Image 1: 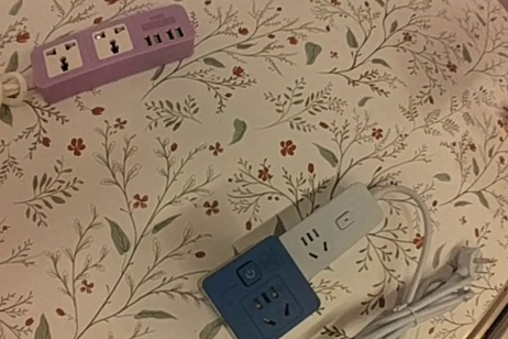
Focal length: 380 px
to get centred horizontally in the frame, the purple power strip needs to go right.
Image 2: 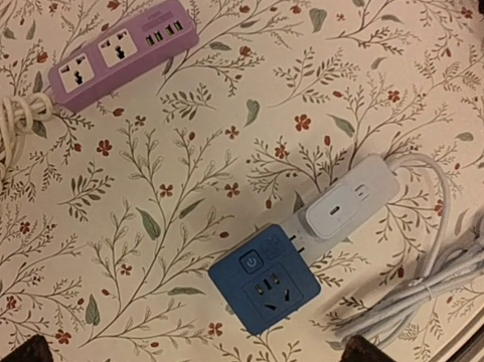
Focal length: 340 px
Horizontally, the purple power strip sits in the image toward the left.
